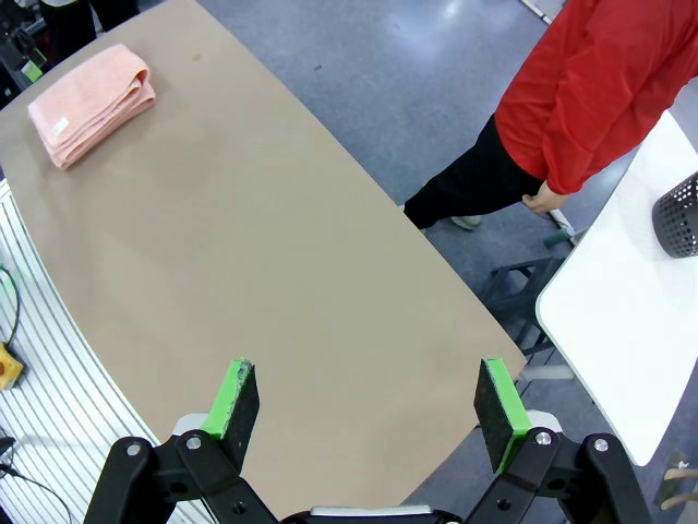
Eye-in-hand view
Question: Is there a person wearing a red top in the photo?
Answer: Yes, there is

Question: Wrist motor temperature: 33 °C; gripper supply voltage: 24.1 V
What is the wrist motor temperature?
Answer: 33 °C

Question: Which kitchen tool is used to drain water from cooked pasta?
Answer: A colander

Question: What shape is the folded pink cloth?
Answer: It is folded into a rough rectangle.

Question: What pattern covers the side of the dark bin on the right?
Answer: Small holes

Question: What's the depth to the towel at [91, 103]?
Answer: approximately 62.5 cm

